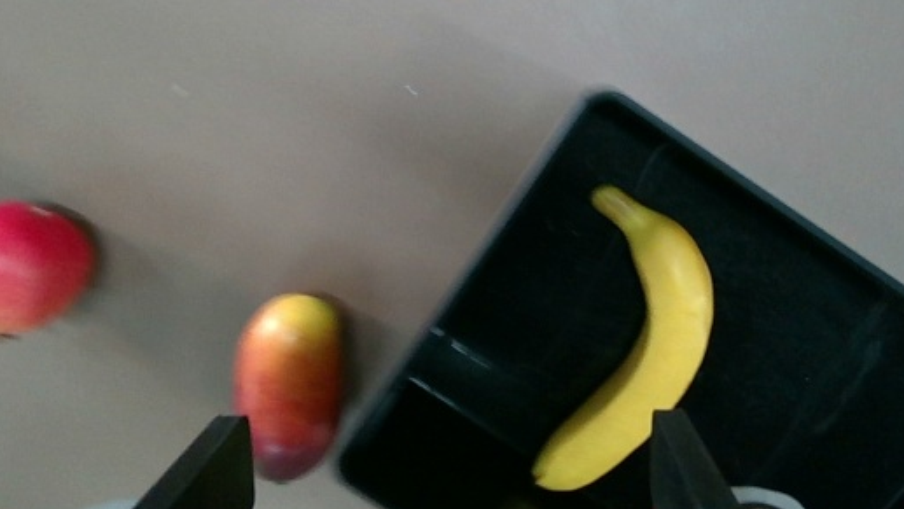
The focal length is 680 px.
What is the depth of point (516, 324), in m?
0.430
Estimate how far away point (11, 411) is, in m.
0.484
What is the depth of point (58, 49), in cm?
42.3
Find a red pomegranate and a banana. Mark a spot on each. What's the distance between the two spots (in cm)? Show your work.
Red pomegranate: at (11, 264), depth ≈ 38.9 cm
Banana: at (640, 348), depth ≈ 39.6 cm
Offset in the image plane ≈ 36.9 cm
Depth offset = 39.6 - 38.9 = 0.7 cm
Total distance = √(offset in the image plane² + depth offset²) = √(36.9² + 0.7²) = 36.9 cm
